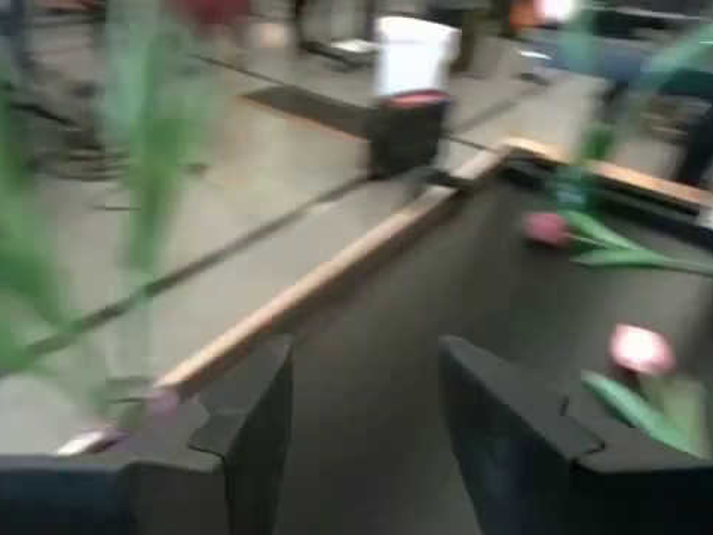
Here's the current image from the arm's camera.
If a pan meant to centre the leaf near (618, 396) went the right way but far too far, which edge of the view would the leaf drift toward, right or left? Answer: left
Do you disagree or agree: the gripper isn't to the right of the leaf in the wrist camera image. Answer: agree
